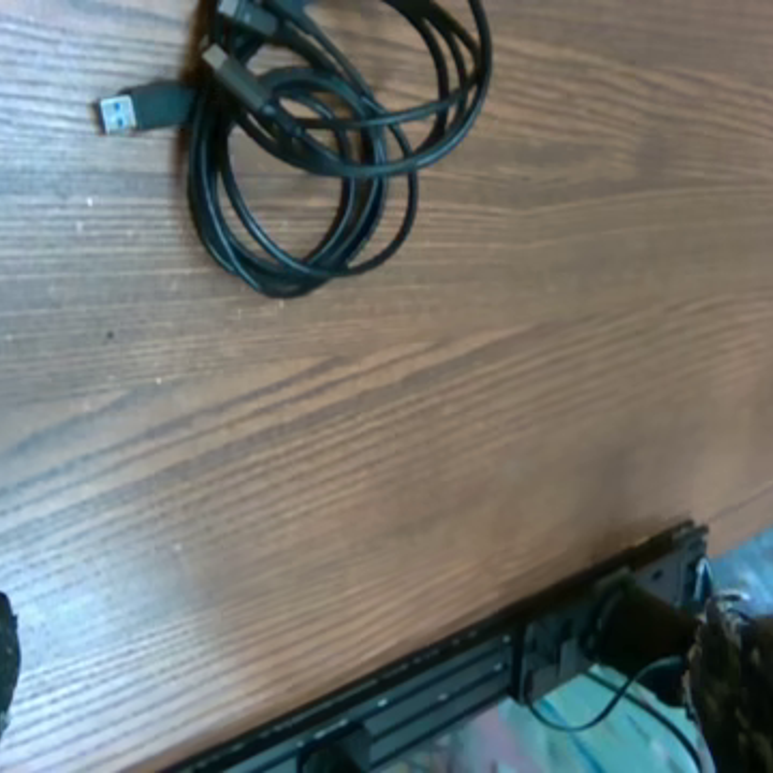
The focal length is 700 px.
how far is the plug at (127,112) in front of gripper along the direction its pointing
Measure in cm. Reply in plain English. Moving straight along its axis, the tool tip reaches the level of the plug at (127,112) after 22.0 centimetres.
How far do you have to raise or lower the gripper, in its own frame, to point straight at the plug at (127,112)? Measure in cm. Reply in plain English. The gripper's vertical error to the plug at (127,112), expressed in its own frame, is 4.9 centimetres up.
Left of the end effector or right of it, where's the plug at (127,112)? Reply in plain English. For alignment with the plug at (127,112), the direction of travel is left.
